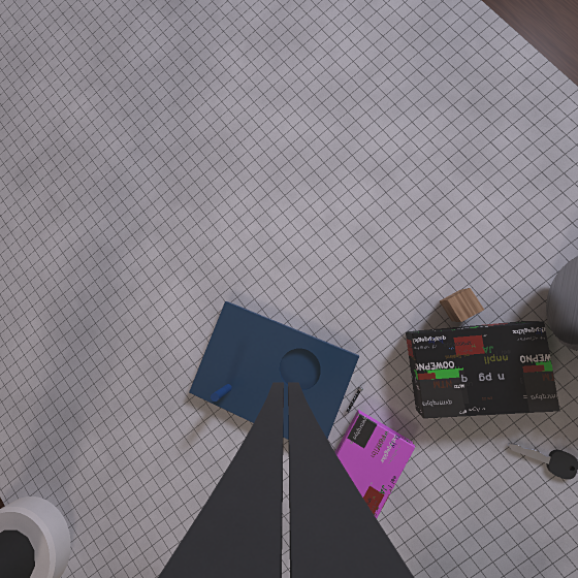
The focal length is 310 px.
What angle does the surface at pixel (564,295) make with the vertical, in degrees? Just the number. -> 0
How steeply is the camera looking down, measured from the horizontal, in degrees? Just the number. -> 81
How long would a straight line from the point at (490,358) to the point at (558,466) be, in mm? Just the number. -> 105
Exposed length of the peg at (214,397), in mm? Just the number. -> 33
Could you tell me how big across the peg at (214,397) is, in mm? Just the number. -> 7
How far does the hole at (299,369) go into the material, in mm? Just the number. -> 4
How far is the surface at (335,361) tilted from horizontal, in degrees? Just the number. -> 0
